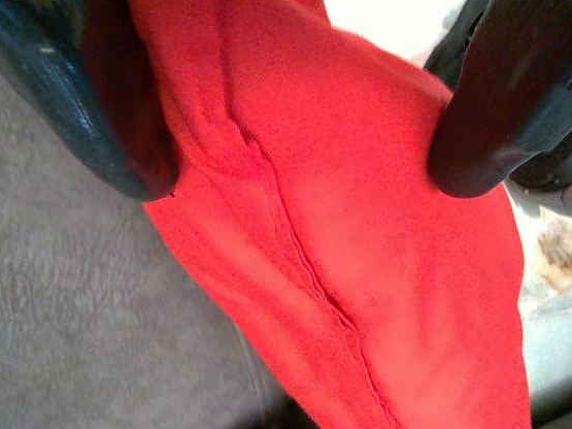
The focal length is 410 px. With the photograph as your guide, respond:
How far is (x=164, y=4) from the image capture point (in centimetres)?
7.1

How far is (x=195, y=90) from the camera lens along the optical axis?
0.247 feet

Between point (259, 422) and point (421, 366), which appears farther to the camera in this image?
point (259, 422)

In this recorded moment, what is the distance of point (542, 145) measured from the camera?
0.236 feet

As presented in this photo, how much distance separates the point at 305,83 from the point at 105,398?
0.200 meters

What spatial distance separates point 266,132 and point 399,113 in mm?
33

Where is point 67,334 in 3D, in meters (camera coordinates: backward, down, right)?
(-0.190, 0.056, -0.103)

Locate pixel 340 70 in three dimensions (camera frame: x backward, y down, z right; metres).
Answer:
(-0.085, -0.030, 0.012)

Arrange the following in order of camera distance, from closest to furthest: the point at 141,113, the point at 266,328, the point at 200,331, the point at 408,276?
the point at 141,113
the point at 408,276
the point at 266,328
the point at 200,331

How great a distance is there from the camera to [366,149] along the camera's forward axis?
9.0 cm

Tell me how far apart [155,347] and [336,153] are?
0.169 m

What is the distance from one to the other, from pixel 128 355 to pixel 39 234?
0.075 meters

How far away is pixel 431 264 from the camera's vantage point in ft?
0.352

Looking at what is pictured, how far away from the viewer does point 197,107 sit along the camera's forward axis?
0.076 m

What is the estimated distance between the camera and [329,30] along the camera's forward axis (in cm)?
8.6

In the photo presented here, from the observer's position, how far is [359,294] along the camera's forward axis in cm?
9.9

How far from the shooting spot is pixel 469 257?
11.5cm

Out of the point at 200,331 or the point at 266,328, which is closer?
the point at 266,328

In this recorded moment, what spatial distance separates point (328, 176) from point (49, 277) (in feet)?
0.497

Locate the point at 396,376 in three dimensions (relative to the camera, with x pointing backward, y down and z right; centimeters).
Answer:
(-11.5, 4.6, 3.1)

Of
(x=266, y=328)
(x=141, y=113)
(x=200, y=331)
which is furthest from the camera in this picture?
(x=200, y=331)

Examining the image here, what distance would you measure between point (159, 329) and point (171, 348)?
14 millimetres

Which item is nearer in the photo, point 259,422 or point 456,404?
point 456,404
